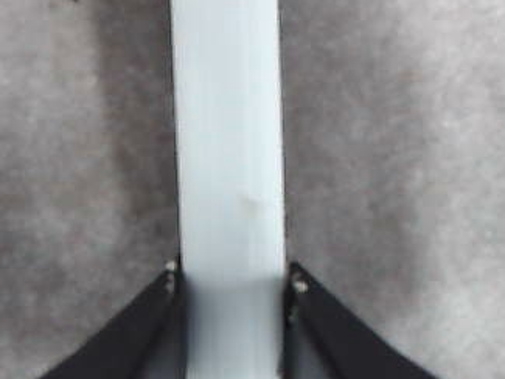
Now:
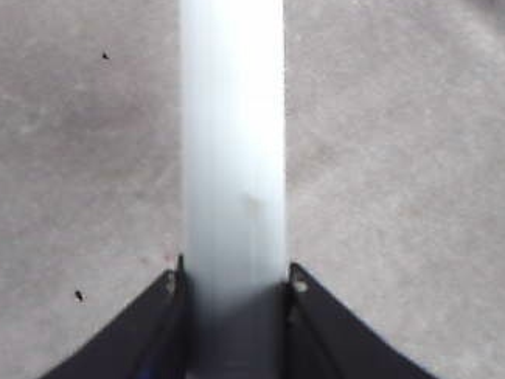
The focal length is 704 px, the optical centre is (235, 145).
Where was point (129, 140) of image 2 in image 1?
[91, 239]
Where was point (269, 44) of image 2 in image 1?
moved
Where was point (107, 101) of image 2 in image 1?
[55, 122]
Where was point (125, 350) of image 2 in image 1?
on the gripper
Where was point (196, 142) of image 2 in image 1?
moved
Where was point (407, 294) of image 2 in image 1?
out of view
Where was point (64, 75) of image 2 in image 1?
out of view
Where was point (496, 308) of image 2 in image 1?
out of view
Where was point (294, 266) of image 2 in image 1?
on the gripper
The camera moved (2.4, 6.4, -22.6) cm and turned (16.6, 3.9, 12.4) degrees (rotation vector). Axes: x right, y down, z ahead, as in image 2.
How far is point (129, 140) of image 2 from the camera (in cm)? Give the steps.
Same point in image 1: (91, 239)
Lens distortion: small
Corrected for the turn = (91, 239) rotated by (-16.6, -3.9, -12.4) degrees = (74, 502)
Parallax in y = 502 - 140 = 362 px
Pixels from centre = 502 - 145 = 357 px
Depth = (focal length × move down - pixels from centre × move ahead) / parallax = (704 × 6.4 - 357 × (-22.6)) / 362 = (4505.6 - (-8068.2)) / 362 = 12573.8 / 362 = 34.7 cm
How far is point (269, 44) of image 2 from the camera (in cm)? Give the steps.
Same point in image 1: it moved, so can't triangulate
Depth ≈ 11.7 cm
